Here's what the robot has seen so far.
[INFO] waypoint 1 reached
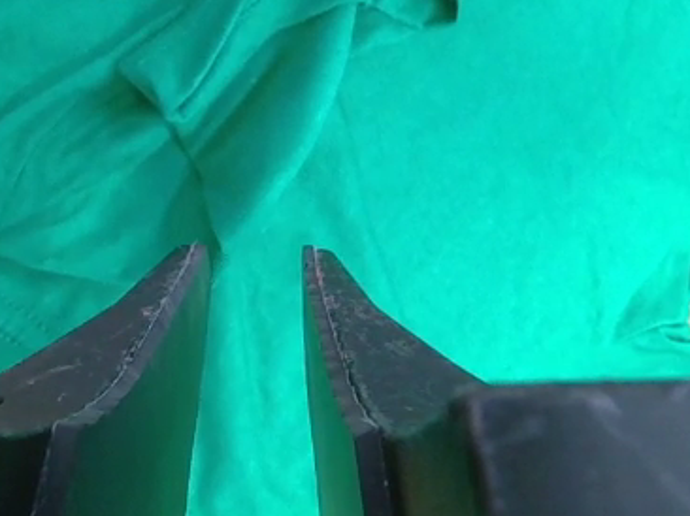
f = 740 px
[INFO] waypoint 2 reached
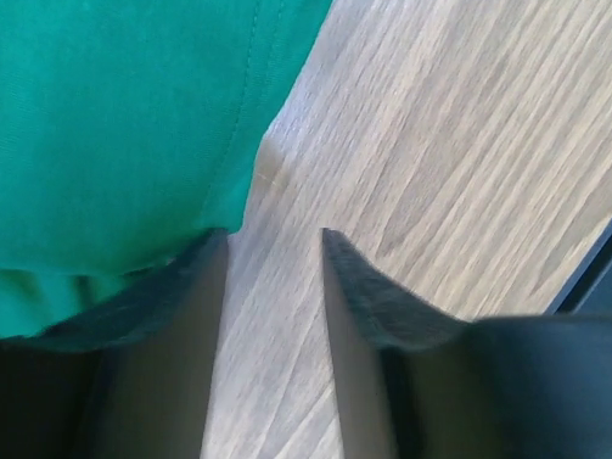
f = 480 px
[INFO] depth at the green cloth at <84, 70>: 11.1 cm
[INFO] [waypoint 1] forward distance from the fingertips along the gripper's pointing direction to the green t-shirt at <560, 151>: 11.7 cm
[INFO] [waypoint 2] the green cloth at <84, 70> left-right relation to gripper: left
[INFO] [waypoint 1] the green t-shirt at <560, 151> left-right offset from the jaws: 12.0 cm to the right
